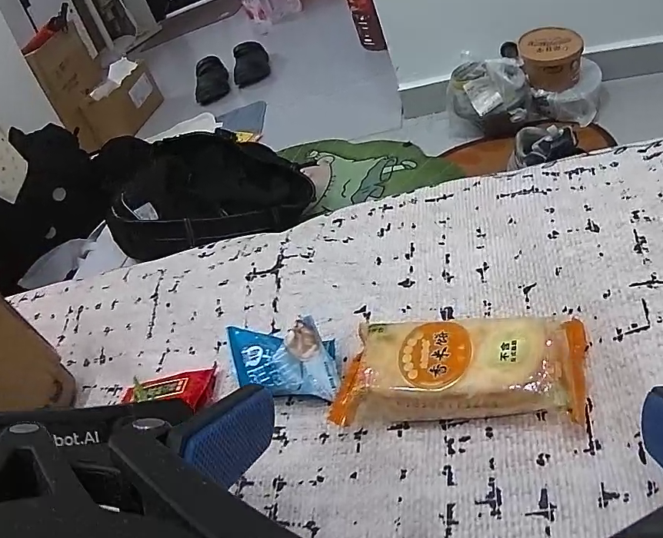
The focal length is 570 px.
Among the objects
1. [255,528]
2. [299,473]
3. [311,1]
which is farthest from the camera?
[311,1]

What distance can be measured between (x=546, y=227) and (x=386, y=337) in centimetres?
10.1

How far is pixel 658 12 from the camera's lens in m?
1.034

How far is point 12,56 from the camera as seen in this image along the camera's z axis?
1.534m

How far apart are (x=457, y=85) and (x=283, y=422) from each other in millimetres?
970

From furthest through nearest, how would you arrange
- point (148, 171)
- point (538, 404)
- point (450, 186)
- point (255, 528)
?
point (148, 171)
point (450, 186)
point (538, 404)
point (255, 528)

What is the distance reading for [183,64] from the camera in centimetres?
227.0

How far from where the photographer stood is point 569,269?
0.245 m

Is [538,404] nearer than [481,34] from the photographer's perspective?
Yes

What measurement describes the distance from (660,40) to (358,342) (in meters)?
1.203

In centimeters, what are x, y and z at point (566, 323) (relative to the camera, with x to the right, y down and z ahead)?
(9.7, 2.3, 22.4)

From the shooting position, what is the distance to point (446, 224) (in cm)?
31.8

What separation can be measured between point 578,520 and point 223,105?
1754 millimetres

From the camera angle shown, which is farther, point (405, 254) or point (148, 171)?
point (148, 171)

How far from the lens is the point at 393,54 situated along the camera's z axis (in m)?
1.277

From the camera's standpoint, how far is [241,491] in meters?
0.255

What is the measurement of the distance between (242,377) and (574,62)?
100.2 centimetres

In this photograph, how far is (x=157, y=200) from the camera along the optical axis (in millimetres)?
1017

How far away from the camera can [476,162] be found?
1095 mm

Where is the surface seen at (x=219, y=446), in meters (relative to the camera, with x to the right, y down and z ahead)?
(-0.022, 0.034, 0.105)

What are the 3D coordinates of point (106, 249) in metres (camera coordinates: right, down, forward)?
(-0.464, -0.036, 1.111)

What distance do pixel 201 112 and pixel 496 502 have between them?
1.777 metres

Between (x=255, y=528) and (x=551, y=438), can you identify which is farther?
(x=551, y=438)
